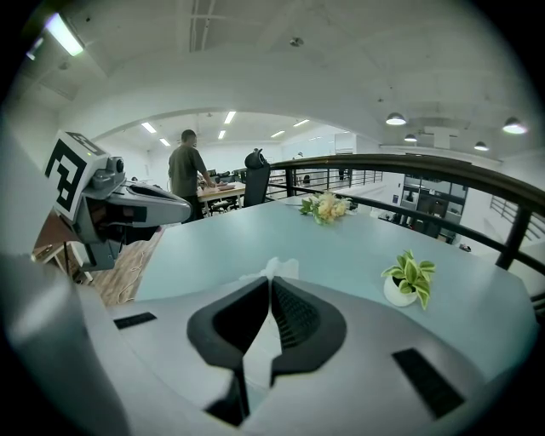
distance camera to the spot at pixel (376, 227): 37.8 cm
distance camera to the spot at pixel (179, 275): 24.4 cm
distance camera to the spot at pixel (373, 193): 487.3 cm
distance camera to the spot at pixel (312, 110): 266.4 cm
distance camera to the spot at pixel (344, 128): 341.2 cm
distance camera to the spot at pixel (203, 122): 363.9 cm
